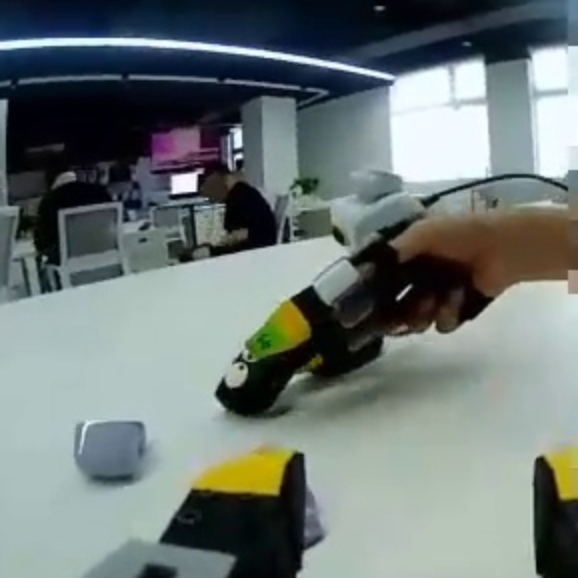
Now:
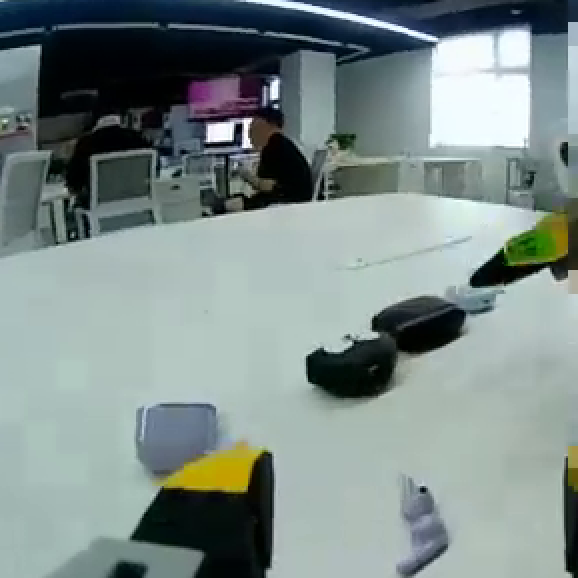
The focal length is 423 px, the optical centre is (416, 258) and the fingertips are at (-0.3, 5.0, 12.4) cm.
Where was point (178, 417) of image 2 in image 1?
[112, 433]
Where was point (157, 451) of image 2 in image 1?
[94, 461]
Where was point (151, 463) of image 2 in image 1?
[90, 471]
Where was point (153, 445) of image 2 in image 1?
[90, 456]
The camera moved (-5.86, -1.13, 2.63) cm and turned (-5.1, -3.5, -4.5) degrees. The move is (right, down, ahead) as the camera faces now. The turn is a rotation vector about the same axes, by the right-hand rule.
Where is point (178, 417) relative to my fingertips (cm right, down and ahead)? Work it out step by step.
Same point in image 1: (112, 433)
Lens distortion: too large to triangulate
Depth ≈ 20.1 cm
Right of the camera ≈ -13.6 cm
Down from the camera ≈ 9.0 cm
From the fingertips = (right, down, depth) − fingertips = (-13.6, 9.0, 20.1) − (-0.3, 5.0, 12.4) = (-13.3, 4.0, 7.7) cm
Between the fingers? no
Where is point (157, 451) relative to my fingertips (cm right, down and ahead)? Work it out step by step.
Same point in image 1: (94, 461)
Lens distortion: too large to triangulate
Depth ≈ 18.2 cm
Right of the camera ≈ -14.2 cm
Down from the camera ≈ 10.5 cm
From the fingertips = (right, down, depth) − fingertips = (-14.2, 10.5, 18.2) − (-0.3, 5.0, 12.4) = (-13.9, 5.5, 5.8) cm
Between the fingers? no
